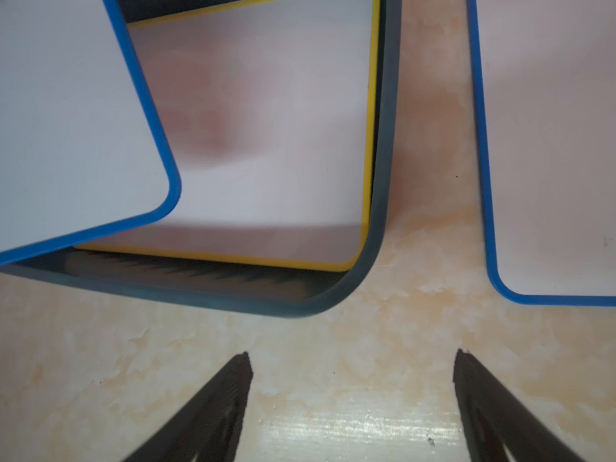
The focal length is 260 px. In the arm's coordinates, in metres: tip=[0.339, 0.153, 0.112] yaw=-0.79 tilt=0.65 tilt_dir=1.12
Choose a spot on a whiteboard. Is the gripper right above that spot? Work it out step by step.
Whiteboard: at (595, 93)
Going straight down, the gripper lands at: (382, 321)
Gap right in the picture ~ 0.145 m
Gap up in the picture ~ 0.144 m
Picture right, in the arm's axes = (cos(yaw), sin(yaw)) = (cos(-0.79), sin(-0.79)) = (0.704, -0.710)
Picture up, in the arm's axes = (-sin(yaw), cos(yaw)) = (0.710, 0.704)
Move = gap right * picture right + gap up * picture up = 0.145 * (0.704, -0.710) + 0.144 * (0.710, 0.704) = (0.204, -0.002) m
Target = tip + move = (0.339, 0.153) + (0.204, -0.002) = (0.543, 0.151) m
Length of the move = sqrt(0.204**2 + (-0.002)**2) = 0.204 m
Lined up (within 0.02 m)? 0.204 >= 0.02, so no
